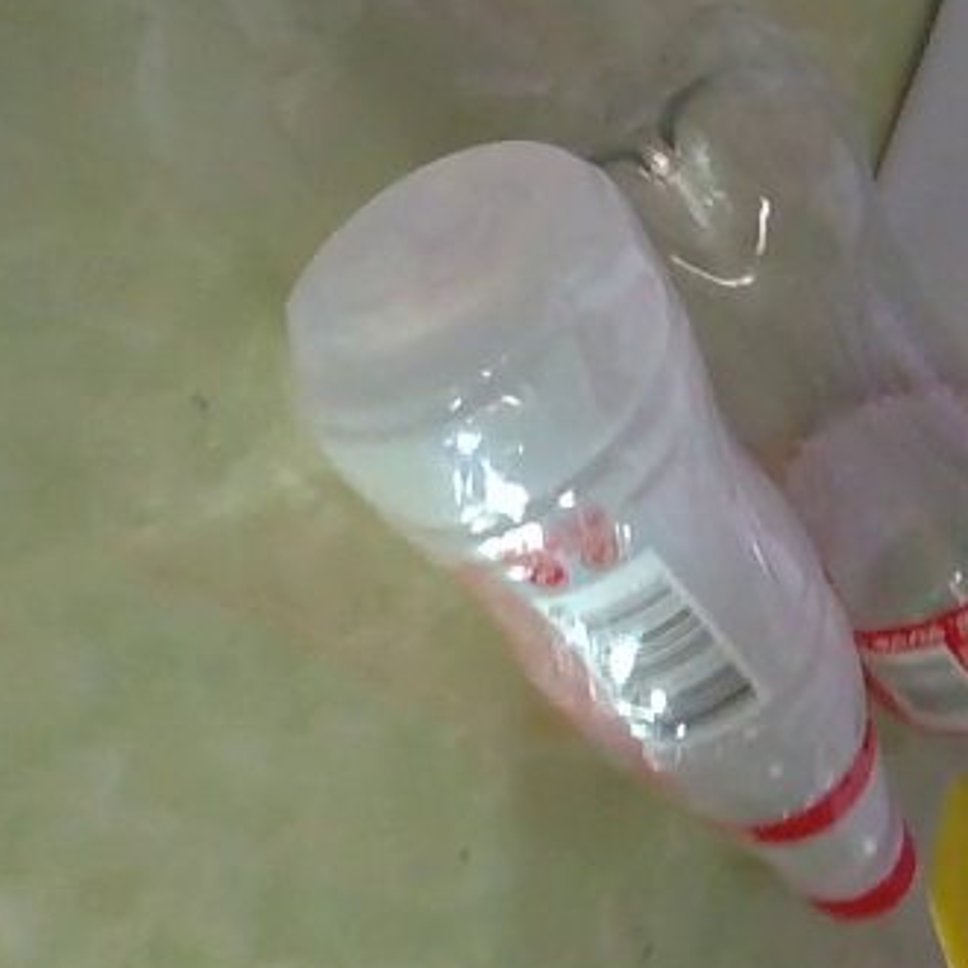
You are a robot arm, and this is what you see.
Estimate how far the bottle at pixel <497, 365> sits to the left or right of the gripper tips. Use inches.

0.3 inches right

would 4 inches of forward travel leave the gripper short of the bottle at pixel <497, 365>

no

